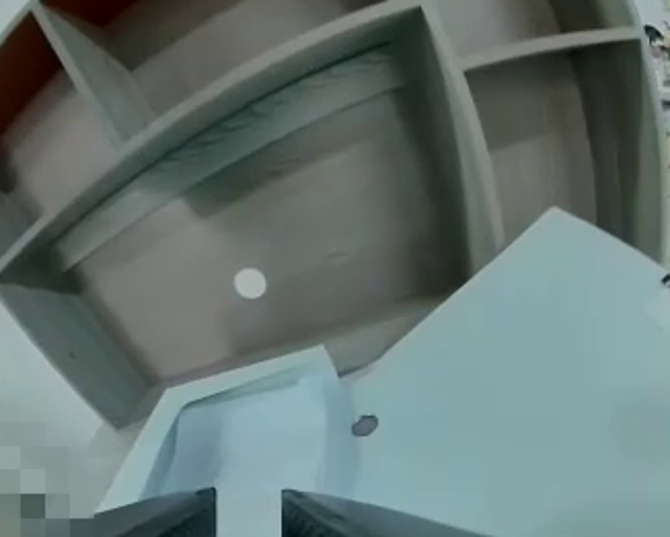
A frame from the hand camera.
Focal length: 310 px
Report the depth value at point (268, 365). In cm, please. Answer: approximately 34.7 cm
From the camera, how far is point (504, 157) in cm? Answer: approximately 42.6 cm
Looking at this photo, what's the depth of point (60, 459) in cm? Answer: approximately 60.1 cm
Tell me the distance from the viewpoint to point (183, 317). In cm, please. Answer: approximately 47.4 cm
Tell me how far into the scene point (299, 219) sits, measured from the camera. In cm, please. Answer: approximately 43.6 cm
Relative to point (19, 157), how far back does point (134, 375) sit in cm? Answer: approximately 14.3 cm
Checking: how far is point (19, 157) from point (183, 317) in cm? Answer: approximately 39.9 cm
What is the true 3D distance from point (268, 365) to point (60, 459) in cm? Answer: approximately 94.0 cm
